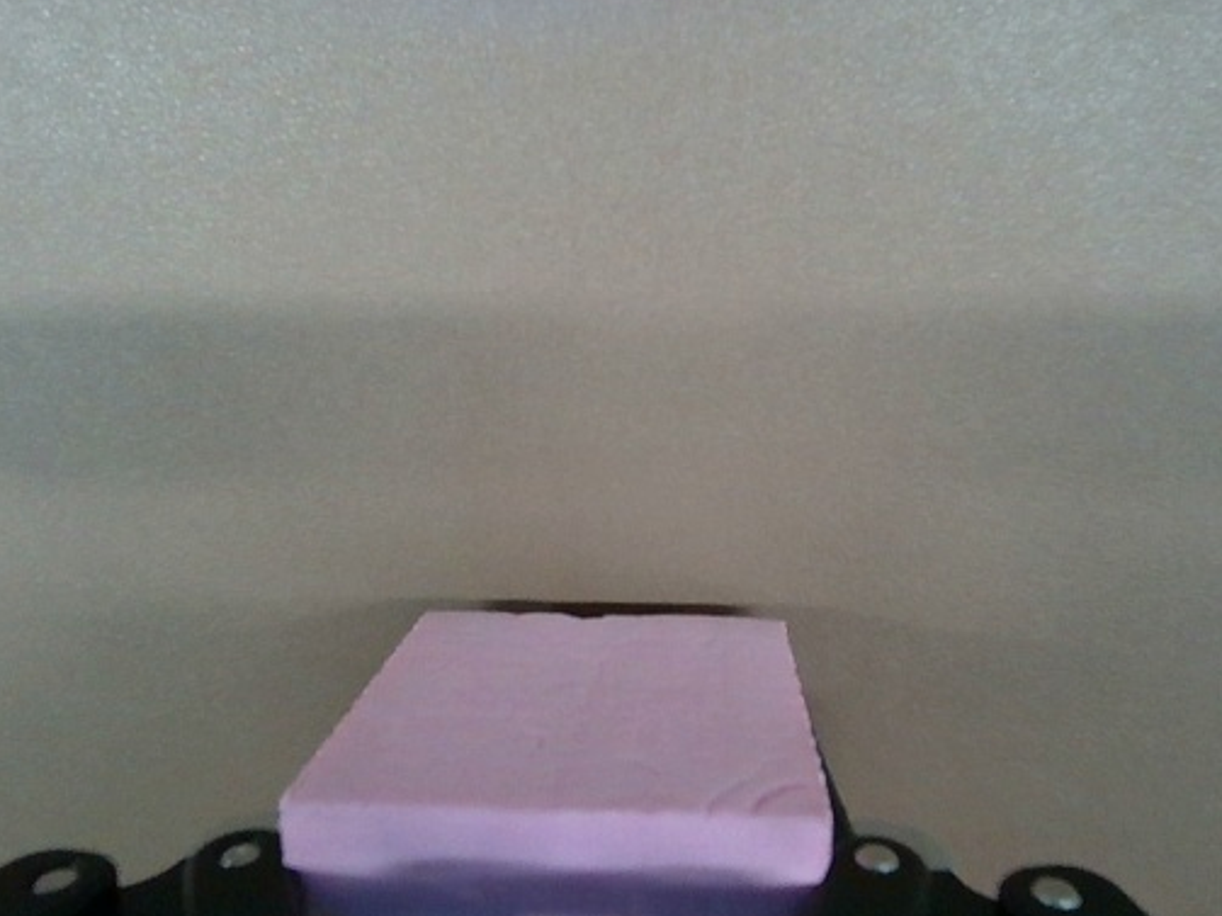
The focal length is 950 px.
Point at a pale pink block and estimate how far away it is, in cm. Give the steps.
Position in the image: (521, 742)
Edges: (323, 743), (816, 752)
Size in the image = sqrt((816 - 323)^2 + (752 - 743)^2) = 493 px
Physical size ≈ 6.2 cm
Distance = focal length * physical size / size in the image = 950 * 6.2 / 493 = 11.9 cm
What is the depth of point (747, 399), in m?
0.160
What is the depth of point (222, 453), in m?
0.167
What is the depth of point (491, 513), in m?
0.167
